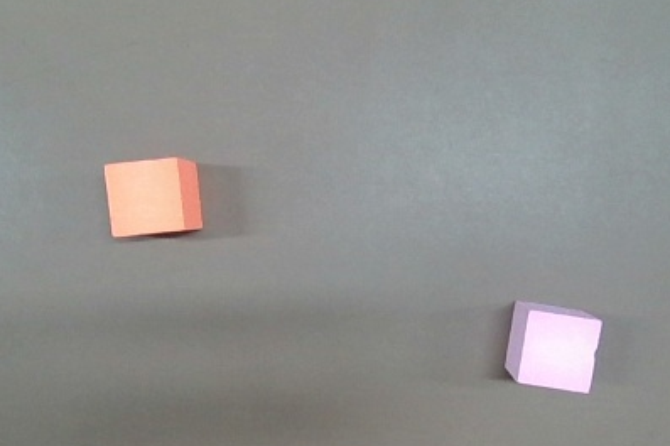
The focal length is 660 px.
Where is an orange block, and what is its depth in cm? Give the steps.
Pixel: (152, 198)
Edges: (108, 201), (199, 193)
Apparent span = sqrt((199 - 108)^2 + (201 - 193)^2) = 91 px
Physical span ≈ 7.5 cm
Depth = focal length * physical span / apparent span = 660 * 7.5 / 91 = 54.4 cm
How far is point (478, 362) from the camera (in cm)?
59.4
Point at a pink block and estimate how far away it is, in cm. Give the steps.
Pixel: (552, 348)
Edges: (545, 387), (559, 309)
Apparent span = sqrt((559 - 545)^2 + (387 - 309)^2) = 79 px
Physical span ≈ 6.5 cm
Depth = focal length * physical span / apparent span = 660 * 6.5 / 79 = 54.3 cm
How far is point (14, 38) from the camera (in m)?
0.58
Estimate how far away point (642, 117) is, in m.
0.56
